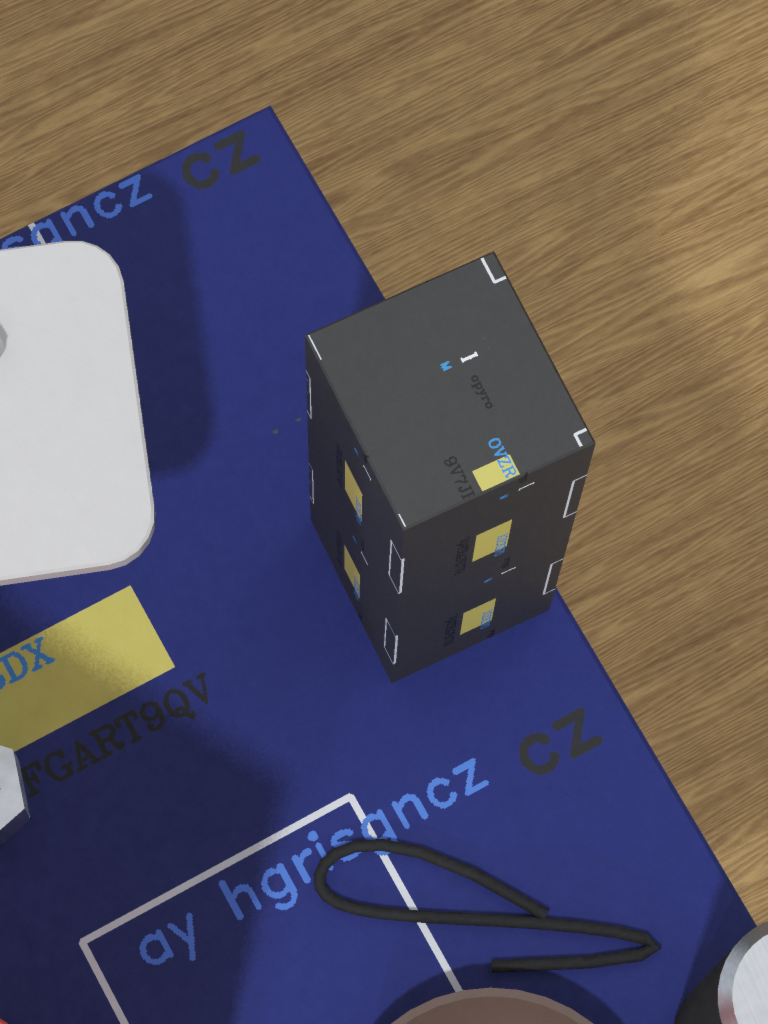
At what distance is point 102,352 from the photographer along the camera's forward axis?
92.6cm

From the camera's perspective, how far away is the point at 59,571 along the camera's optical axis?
2.966 ft

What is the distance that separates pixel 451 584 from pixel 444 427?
95 mm

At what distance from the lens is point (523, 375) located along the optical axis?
2.815 feet

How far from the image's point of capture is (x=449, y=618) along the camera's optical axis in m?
0.98

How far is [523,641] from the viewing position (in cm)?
103.7

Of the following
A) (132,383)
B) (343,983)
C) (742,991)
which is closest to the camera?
(742,991)

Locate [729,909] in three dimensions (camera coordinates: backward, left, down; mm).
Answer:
(-1008, -126, 145)

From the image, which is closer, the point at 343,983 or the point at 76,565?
the point at 76,565

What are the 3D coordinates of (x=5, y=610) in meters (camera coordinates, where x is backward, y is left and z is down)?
(-1.037, 0.142, 0.037)

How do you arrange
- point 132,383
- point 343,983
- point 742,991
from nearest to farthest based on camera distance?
1. point 742,991
2. point 132,383
3. point 343,983

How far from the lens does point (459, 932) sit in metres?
1.00

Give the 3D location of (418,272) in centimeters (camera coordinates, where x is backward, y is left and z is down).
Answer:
(-208.9, -2.6, -18.1)

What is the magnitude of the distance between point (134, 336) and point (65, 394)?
15.2 cm

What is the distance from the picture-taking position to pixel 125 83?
6.992ft

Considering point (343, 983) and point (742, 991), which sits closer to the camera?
point (742, 991)

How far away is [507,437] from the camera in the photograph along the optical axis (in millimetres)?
852

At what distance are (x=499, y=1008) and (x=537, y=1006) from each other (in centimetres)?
1.4

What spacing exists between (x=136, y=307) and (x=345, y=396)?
0.782 feet

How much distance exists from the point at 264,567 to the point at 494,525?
176 mm

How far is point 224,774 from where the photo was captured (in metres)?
1.02

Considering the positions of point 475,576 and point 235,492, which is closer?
point 475,576

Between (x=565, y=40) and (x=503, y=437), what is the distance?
134.5cm
